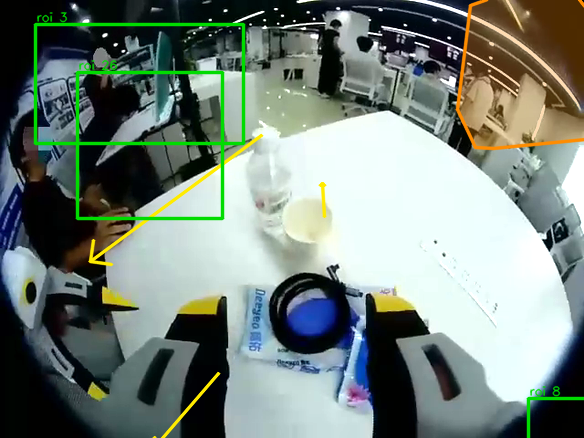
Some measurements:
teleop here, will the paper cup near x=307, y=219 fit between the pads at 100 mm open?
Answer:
yes
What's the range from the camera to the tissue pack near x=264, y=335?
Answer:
approx. 214 mm
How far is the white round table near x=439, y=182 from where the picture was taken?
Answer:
approx. 423 mm
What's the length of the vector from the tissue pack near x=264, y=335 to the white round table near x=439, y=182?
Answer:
approx. 550 mm
